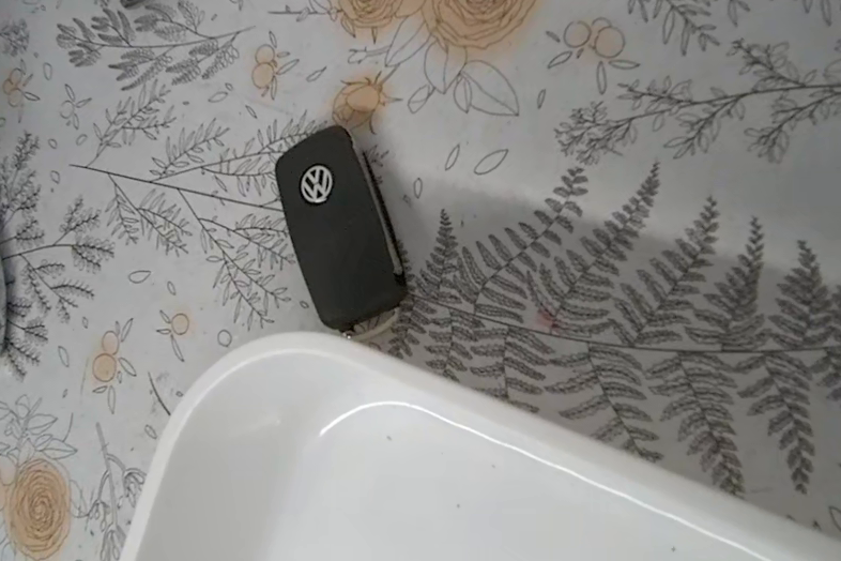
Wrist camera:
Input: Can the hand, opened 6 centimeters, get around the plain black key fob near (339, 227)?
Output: Yep
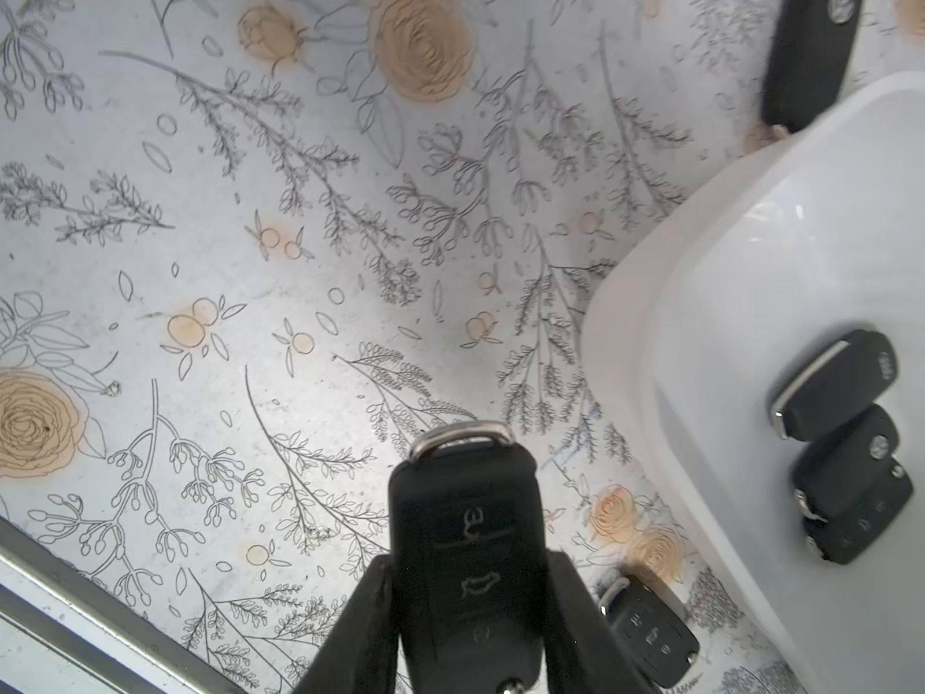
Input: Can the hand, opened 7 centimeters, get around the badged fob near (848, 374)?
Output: Yep
